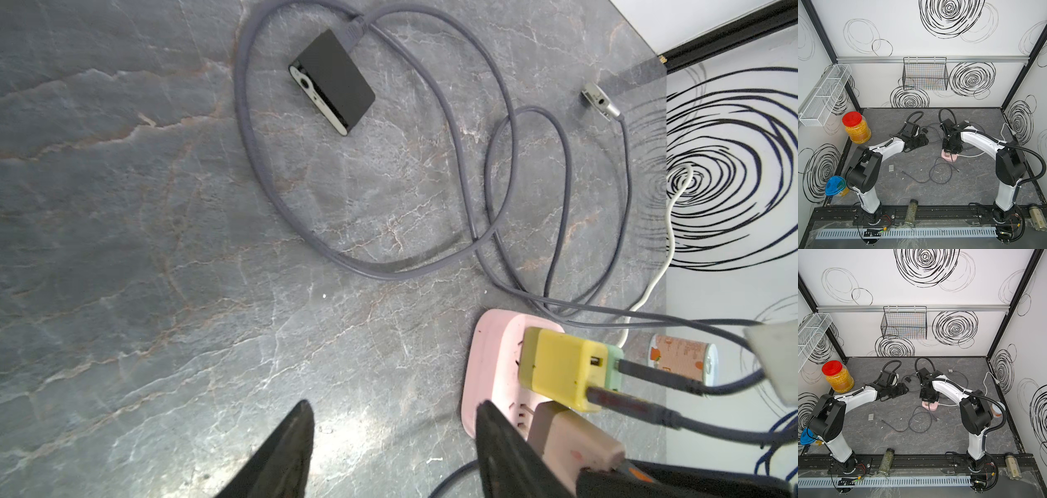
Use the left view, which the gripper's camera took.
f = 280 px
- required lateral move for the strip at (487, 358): right
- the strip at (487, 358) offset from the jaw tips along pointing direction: 9 cm
